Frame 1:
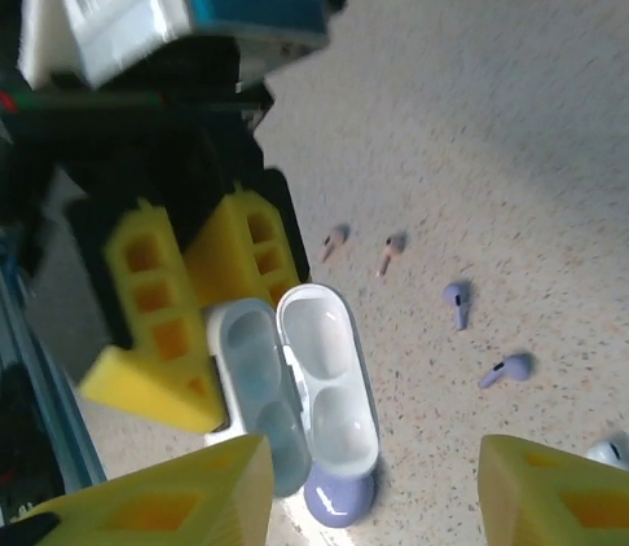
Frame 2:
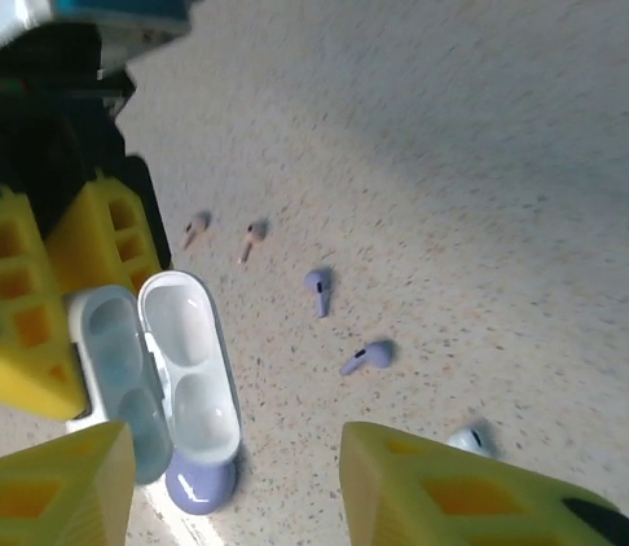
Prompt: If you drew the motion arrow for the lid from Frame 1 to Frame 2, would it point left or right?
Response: Left

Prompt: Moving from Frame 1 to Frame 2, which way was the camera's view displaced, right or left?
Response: Right

